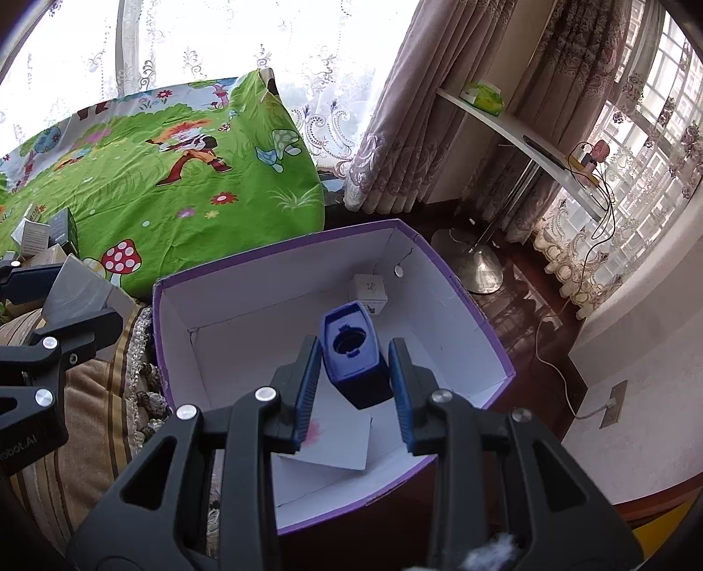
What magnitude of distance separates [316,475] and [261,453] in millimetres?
246

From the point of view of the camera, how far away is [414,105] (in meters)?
0.787

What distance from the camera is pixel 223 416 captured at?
0.070 meters

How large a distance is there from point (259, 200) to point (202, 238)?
8.8 cm

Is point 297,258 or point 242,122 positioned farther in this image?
point 242,122

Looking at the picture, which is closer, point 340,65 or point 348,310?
point 348,310

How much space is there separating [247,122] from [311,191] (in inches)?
9.13

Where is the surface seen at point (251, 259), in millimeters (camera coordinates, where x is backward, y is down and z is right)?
(-262, -14, -107)

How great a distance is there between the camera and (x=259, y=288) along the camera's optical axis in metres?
0.304

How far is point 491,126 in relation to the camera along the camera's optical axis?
2.127 ft

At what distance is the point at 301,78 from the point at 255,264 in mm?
760

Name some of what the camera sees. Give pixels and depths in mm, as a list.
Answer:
- purple box (444, 268): 313 mm
- small white cube (370, 290): 356 mm
- small blue container (354, 351): 116 mm

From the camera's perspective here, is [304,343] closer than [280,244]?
Yes

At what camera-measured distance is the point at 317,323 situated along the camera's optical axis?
1.153ft

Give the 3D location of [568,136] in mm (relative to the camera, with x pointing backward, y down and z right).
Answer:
(-866, -652, 1020)

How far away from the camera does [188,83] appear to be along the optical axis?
1.601 ft

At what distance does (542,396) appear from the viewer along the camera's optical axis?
3.050ft

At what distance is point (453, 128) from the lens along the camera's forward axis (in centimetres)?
98.2
